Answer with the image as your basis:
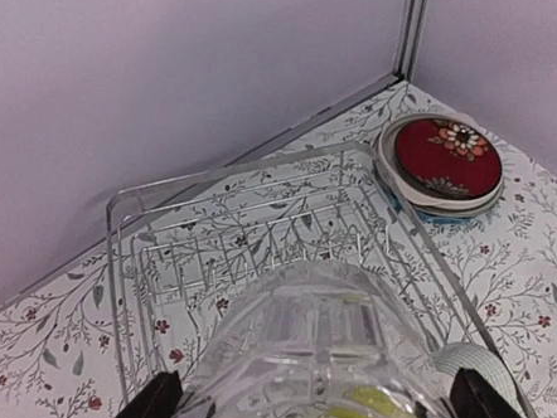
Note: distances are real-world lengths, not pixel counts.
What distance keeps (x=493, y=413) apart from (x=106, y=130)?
474 millimetres

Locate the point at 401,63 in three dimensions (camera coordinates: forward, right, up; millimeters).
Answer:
(803, 245, 291)

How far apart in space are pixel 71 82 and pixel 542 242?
0.62 m

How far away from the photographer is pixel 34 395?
402 millimetres

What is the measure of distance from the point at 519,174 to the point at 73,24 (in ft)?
2.13

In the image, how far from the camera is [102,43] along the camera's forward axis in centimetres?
39.1

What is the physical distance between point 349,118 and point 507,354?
441 millimetres

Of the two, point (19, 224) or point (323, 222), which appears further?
point (323, 222)

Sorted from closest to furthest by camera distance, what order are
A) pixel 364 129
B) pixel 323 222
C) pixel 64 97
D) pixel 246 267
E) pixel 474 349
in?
pixel 474 349, pixel 64 97, pixel 246 267, pixel 323 222, pixel 364 129

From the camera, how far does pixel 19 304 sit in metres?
0.47

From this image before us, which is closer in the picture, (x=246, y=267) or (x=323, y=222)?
(x=246, y=267)

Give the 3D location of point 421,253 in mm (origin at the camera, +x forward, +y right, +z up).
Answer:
(521, 180, -58)

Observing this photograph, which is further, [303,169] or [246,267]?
[303,169]

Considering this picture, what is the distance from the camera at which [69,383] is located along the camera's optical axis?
1.362ft

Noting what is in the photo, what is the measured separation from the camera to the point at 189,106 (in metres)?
0.53

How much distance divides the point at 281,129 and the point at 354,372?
2.056ft

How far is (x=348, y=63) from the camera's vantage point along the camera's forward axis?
0.70 meters

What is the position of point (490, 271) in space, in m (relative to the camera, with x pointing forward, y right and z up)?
(0.500, 0.269, -0.084)

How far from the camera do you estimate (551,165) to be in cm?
62.5

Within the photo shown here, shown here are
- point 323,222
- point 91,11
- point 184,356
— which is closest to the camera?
point 91,11

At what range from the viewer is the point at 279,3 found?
51.5 centimetres

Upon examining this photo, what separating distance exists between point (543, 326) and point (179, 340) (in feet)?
1.41

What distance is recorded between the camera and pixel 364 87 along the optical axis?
0.77 m
